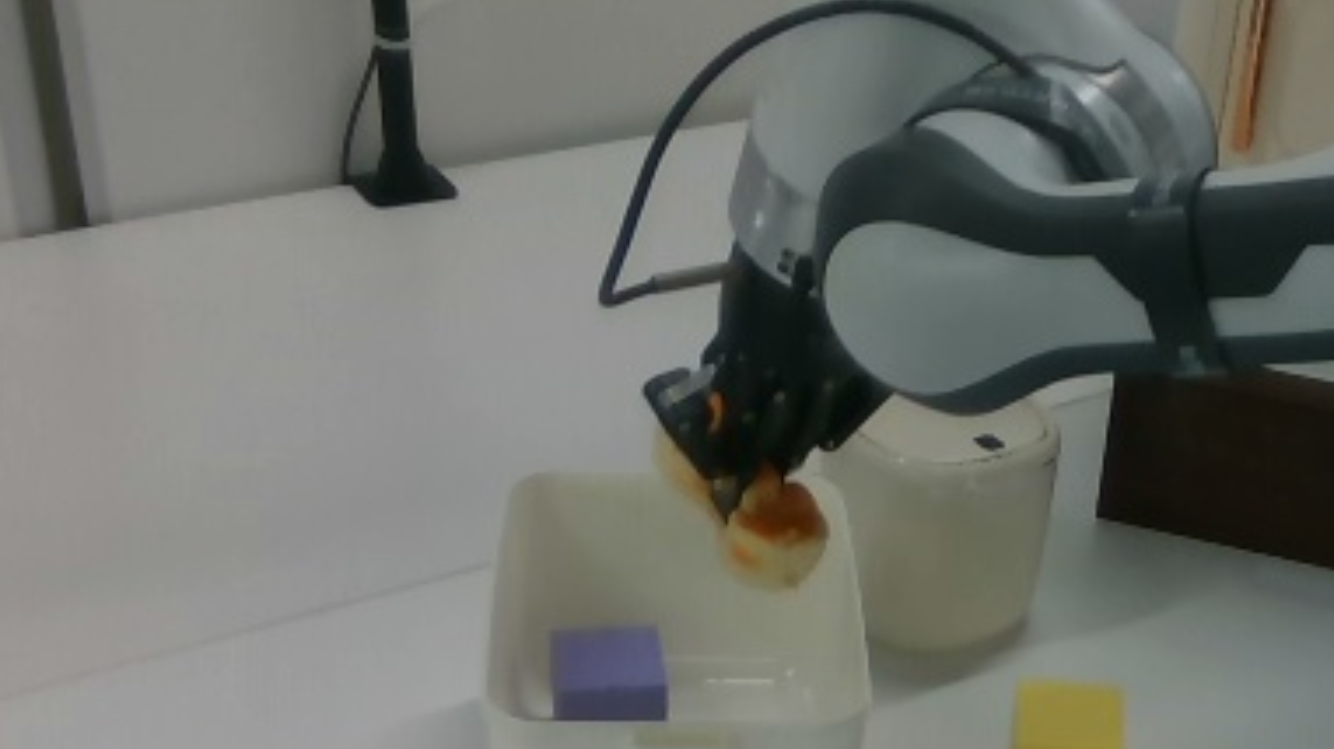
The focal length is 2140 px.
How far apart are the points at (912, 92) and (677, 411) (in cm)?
20.6
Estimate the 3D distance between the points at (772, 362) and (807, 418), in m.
0.068
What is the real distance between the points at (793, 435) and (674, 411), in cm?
7.7
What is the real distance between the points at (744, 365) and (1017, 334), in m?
0.244
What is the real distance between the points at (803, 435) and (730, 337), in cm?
8.9
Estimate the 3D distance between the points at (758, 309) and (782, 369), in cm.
3.0
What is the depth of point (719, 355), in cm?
94.0
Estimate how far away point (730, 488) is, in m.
1.016
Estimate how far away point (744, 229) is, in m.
0.874
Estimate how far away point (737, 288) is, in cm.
90.6
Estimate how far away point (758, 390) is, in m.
0.953
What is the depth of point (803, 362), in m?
0.914
